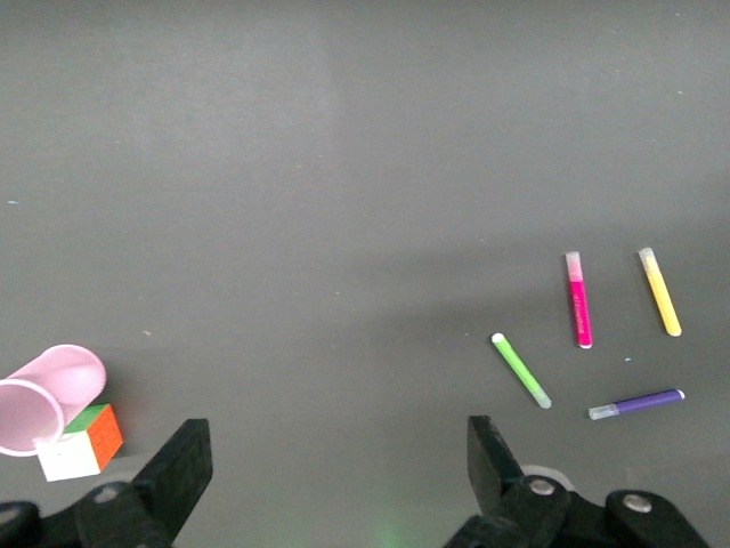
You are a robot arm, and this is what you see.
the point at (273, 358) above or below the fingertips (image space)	Above.
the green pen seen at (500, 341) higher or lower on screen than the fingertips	Higher.
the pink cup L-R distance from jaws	Left: 32.6 centimeters.
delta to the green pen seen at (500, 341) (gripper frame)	Right: 17.9 centimeters; down: 5.4 centimeters; forward: 40.1 centimeters.
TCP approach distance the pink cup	29.1 centimeters.
